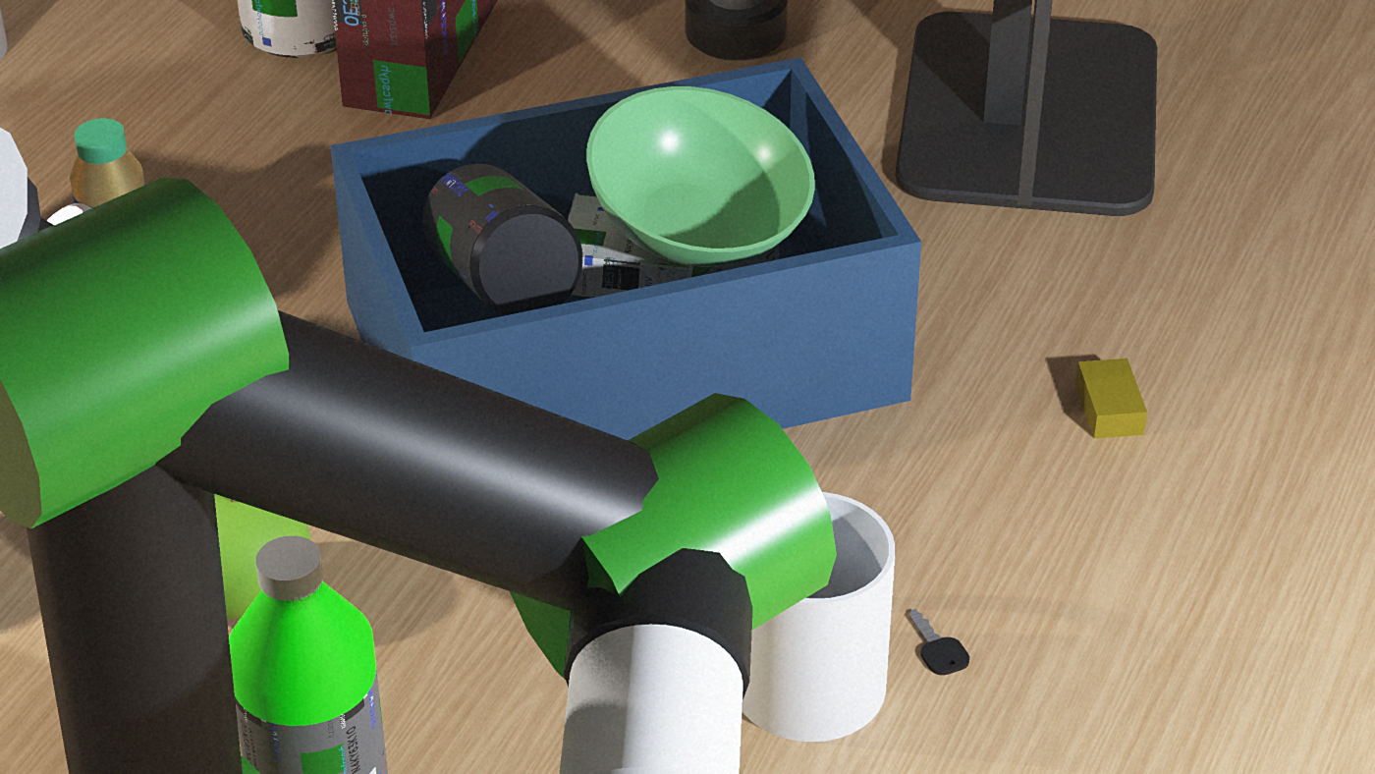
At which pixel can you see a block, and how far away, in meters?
(1111, 398), 1.603 meters

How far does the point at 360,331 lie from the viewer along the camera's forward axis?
1667 millimetres

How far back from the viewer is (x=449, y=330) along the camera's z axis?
4.891 feet

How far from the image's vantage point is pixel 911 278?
61.69 inches

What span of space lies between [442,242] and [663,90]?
0.16m

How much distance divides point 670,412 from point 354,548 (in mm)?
198

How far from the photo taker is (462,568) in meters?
1.04

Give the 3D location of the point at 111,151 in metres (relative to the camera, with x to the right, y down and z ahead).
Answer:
(-0.353, -0.144, 1.661)

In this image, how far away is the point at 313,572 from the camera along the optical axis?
4.100 feet

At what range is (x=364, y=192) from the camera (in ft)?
5.21

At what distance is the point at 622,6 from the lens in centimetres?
196.3

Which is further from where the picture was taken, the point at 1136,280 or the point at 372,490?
the point at 1136,280

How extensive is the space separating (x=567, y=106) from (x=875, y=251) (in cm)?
23.1

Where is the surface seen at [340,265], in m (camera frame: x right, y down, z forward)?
(-0.221, -0.077, 1.731)

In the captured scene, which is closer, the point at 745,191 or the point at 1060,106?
the point at 745,191

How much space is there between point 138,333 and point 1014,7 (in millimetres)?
958

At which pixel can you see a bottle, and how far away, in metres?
(304, 672), 1.264 metres

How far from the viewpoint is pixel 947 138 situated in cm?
181.9

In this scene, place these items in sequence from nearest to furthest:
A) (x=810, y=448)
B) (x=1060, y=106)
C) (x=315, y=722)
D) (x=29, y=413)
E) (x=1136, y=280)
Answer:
(x=29, y=413), (x=315, y=722), (x=810, y=448), (x=1136, y=280), (x=1060, y=106)
